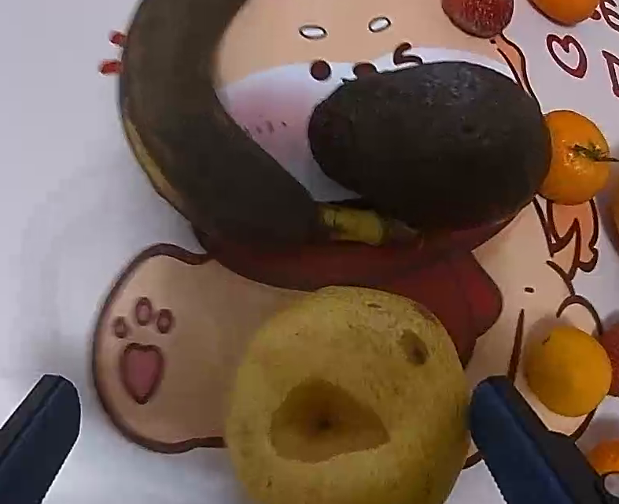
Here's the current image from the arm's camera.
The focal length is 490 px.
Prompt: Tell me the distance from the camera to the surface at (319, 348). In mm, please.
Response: 112

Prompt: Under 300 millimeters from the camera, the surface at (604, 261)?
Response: yes

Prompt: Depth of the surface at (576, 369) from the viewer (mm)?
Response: 153

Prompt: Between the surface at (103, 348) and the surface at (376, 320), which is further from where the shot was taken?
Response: surface at (103, 348)

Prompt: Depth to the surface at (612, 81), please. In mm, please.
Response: 227

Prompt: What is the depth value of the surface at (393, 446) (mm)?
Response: 103

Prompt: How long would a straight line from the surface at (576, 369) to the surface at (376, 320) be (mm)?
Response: 94

